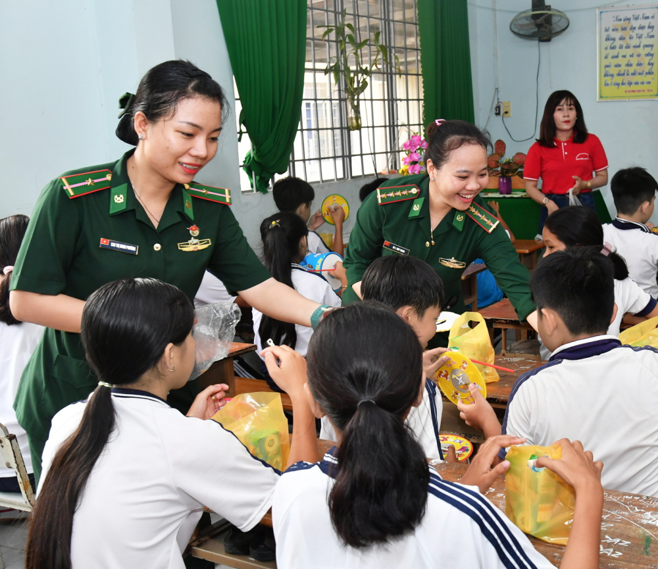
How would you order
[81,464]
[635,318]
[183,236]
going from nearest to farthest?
[81,464]
[183,236]
[635,318]

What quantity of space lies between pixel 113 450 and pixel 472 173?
1.52 m

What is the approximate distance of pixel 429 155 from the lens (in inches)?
91.4

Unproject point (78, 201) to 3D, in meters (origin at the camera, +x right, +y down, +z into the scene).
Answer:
(-0.60, -0.20, 1.55)

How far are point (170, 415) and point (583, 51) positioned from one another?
22.4 ft

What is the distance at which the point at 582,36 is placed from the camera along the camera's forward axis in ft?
22.1

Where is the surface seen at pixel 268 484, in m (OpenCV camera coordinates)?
(-0.12, 0.39, 1.25)

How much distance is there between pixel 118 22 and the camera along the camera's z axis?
151 inches

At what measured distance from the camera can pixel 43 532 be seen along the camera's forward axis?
1113 millimetres

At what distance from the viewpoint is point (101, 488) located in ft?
3.67

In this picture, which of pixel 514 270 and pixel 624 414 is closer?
pixel 624 414

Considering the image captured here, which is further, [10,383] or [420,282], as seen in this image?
[10,383]

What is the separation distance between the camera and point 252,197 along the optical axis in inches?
197

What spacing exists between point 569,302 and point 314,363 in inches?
34.9

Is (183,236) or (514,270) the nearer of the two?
(183,236)

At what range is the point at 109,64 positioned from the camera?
391 centimetres

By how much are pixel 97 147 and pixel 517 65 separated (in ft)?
16.5

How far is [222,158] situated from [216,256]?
2.97 m

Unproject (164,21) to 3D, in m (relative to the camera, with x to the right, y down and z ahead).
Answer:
(-1.01, -1.62, 3.98)

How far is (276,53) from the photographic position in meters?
4.82

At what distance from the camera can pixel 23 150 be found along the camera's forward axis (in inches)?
141

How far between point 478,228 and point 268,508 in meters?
1.45

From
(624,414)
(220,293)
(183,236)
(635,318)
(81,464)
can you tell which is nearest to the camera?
(81,464)
